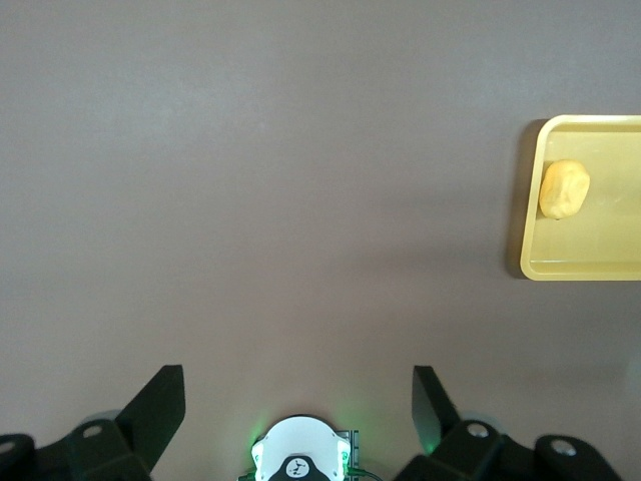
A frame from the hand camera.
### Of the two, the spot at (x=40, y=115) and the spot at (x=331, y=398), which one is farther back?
the spot at (x=331, y=398)

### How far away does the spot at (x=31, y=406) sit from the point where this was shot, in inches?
28.4 inches

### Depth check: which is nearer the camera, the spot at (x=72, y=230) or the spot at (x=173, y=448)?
the spot at (x=72, y=230)

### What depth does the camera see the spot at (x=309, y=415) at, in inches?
28.6 inches

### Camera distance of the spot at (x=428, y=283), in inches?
26.1 inches

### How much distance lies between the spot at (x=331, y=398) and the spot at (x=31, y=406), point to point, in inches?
22.1 inches

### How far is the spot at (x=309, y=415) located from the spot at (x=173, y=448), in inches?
10.8 inches

